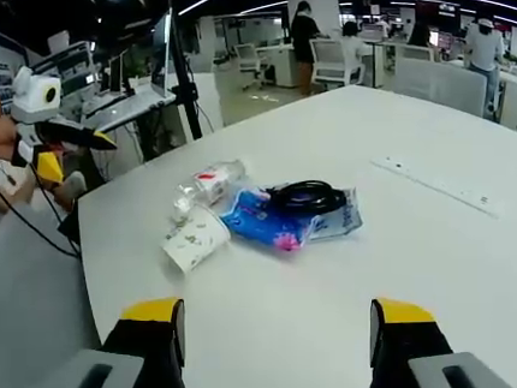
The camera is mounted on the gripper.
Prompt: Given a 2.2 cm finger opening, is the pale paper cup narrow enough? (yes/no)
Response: No

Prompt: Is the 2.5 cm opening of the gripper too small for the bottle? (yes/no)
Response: Yes

